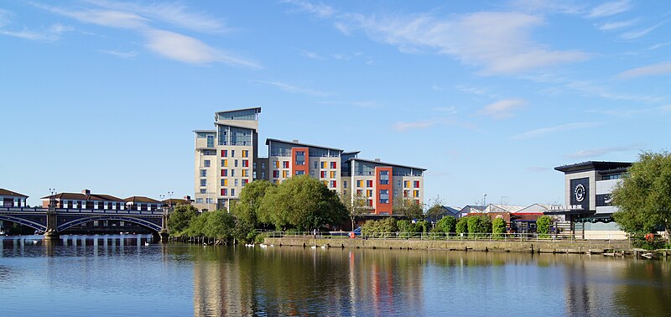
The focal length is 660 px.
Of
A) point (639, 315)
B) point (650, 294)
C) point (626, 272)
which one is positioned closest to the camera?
point (639, 315)

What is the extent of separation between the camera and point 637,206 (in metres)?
72.2

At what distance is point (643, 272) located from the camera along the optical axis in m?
55.9

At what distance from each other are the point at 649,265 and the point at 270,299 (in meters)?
39.7

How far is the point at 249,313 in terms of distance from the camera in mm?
37406

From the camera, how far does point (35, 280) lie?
57.2m

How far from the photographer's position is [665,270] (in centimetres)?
5747

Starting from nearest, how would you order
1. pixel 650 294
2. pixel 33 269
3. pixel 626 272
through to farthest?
pixel 650 294, pixel 626 272, pixel 33 269

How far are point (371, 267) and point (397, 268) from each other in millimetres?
3333

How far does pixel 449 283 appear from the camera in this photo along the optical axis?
51031 mm

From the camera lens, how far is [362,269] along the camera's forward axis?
208 feet

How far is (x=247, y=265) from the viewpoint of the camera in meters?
69.6

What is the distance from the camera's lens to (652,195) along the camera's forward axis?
70188mm

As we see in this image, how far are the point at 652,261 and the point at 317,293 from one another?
3994 centimetres

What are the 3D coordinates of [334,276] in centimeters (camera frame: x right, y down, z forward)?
(-11, 1019, 5709)

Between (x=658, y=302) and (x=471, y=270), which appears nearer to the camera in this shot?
(x=658, y=302)

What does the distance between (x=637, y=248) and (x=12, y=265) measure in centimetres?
7064

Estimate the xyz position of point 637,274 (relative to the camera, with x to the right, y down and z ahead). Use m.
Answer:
(24.99, 9.63, 54.72)

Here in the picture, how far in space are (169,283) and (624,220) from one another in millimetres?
49763

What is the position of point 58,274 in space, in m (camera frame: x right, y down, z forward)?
(-26.40, 11.06, 62.88)

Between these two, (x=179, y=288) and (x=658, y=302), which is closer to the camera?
(x=658, y=302)

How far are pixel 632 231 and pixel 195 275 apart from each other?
48374 millimetres
